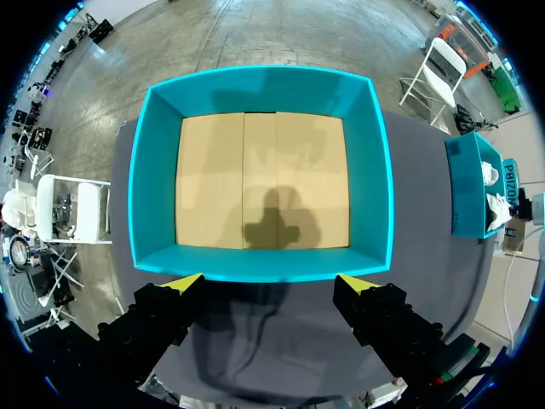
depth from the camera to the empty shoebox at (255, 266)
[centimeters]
The depth is 24.2 cm.

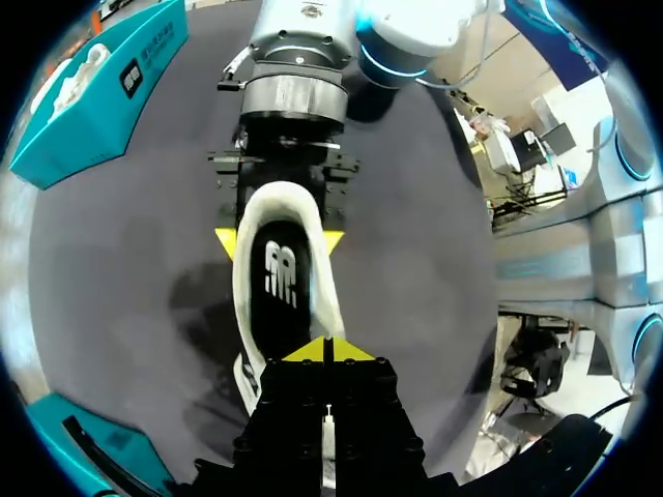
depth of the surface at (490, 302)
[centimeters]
The depth is 32.9 cm.

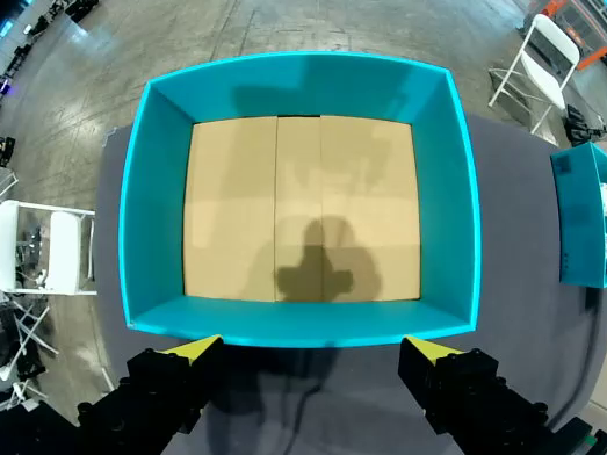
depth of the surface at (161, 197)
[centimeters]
The depth is 29.0 cm.

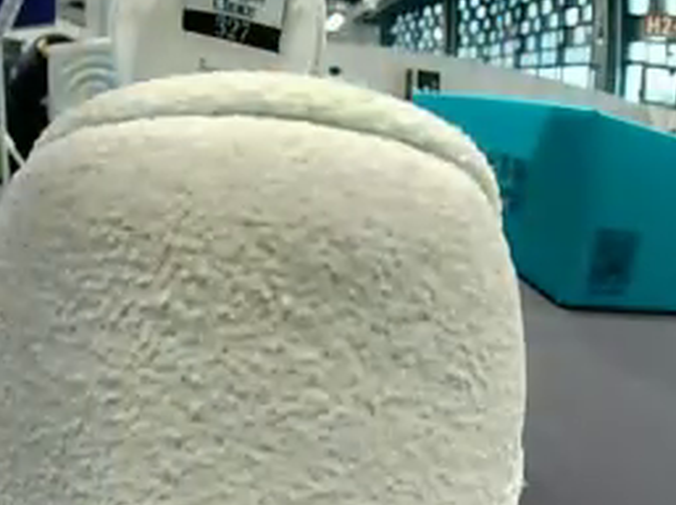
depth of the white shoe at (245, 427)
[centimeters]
The depth is 4.9 cm.

